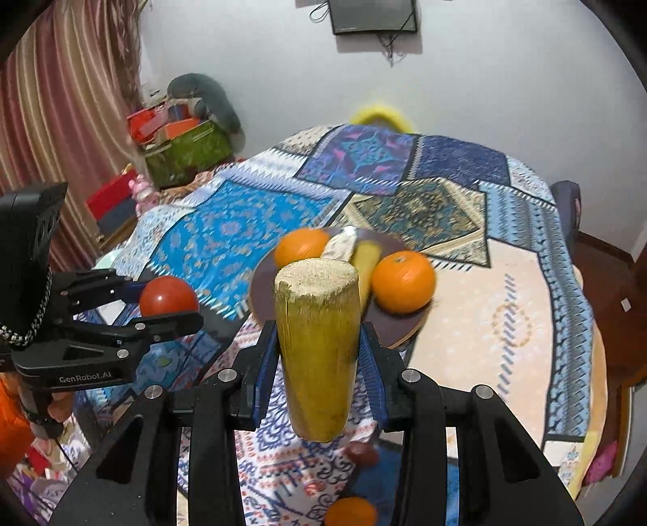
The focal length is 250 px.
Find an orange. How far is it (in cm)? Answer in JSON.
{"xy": [403, 280], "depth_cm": 21.2}
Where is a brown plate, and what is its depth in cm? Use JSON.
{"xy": [394, 329], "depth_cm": 21.9}
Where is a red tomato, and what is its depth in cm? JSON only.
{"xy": [167, 294], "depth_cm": 15.1}
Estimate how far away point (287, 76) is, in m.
1.072
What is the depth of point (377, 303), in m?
0.251
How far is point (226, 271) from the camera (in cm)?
31.4
